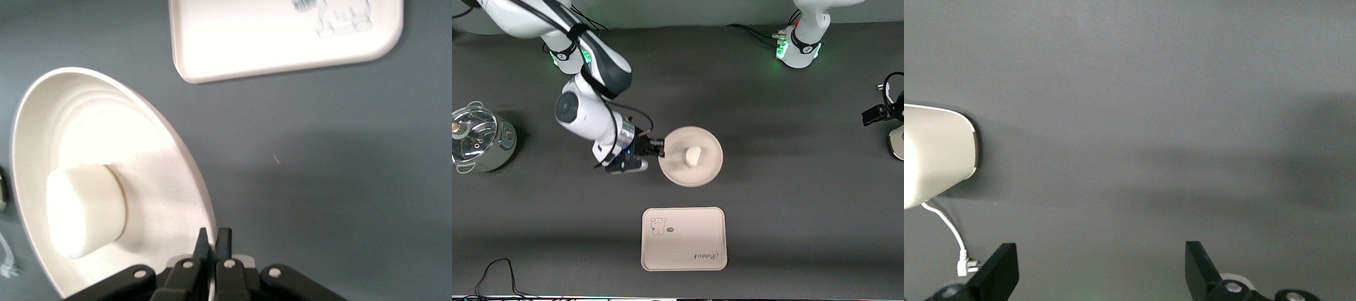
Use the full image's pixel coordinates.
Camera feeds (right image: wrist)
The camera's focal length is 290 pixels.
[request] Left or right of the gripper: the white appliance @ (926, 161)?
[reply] left
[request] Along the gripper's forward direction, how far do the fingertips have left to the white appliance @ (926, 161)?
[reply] 25.7 cm
